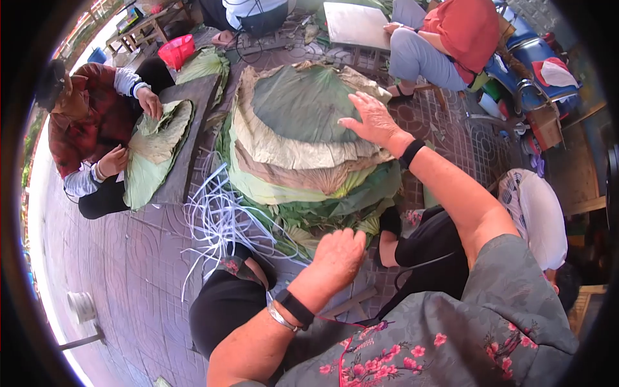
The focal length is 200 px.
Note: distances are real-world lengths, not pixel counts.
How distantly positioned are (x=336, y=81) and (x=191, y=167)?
0.45 m

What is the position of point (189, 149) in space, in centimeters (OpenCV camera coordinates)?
(-35.6, -12.5, 44.6)

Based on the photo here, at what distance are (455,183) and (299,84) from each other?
1.321 ft

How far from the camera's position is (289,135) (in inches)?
16.30

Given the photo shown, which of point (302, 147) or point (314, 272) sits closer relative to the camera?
point (314, 272)

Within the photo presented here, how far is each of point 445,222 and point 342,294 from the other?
1.765 feet

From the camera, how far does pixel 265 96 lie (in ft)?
1.38

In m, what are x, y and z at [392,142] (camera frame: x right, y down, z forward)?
(0.133, -0.096, 0.336)

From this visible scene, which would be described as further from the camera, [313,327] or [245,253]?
[245,253]

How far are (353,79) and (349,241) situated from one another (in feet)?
1.47

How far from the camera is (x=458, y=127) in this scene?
3.066 ft

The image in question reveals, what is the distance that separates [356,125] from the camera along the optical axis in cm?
38.7

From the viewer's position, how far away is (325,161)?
16.17 inches

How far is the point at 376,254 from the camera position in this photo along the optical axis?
75.2 centimetres

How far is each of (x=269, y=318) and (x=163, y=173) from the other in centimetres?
48.2

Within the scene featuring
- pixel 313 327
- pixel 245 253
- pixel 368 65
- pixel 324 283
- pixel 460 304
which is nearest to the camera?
pixel 460 304

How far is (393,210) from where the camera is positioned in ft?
2.59

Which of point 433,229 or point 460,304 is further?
point 433,229

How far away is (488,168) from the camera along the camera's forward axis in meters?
0.92

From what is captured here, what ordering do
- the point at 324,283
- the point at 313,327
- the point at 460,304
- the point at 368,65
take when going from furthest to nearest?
the point at 368,65 > the point at 313,327 > the point at 324,283 > the point at 460,304

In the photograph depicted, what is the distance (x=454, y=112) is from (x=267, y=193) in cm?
122.7

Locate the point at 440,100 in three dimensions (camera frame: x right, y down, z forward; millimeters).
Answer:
(726, -567, 926)

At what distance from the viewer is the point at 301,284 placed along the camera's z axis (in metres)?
0.26
